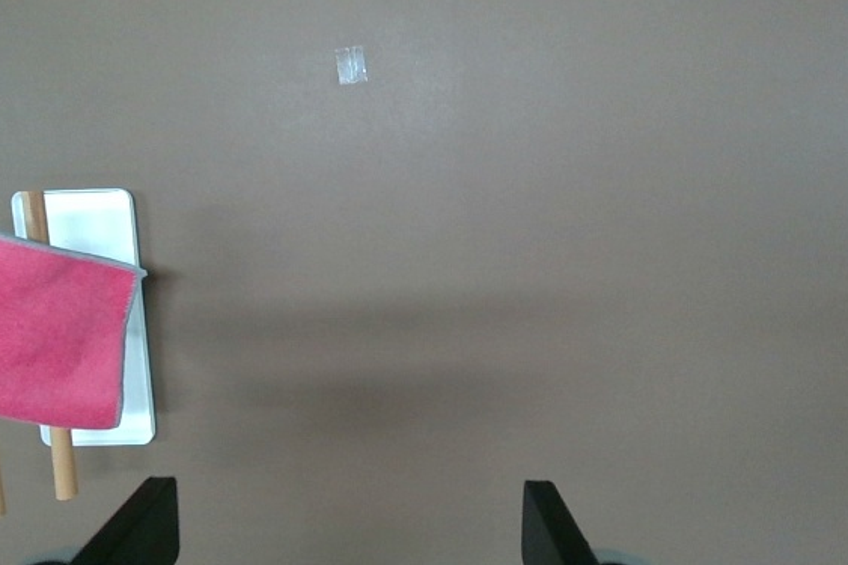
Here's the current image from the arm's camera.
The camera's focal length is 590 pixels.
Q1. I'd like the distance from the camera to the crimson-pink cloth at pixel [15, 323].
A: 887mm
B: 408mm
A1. B

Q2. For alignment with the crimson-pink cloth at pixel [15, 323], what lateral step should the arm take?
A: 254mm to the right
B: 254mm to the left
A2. B

